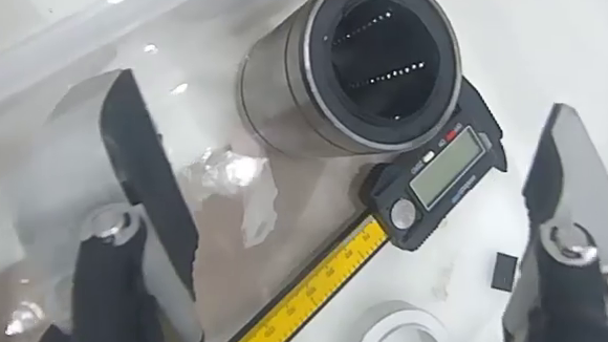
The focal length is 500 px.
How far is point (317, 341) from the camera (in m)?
0.20
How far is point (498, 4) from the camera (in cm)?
25.7
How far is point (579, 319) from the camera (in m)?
0.08
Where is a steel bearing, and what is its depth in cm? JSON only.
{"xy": [278, 95], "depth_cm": 14.9}
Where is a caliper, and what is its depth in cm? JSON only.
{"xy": [444, 173], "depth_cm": 21.3}
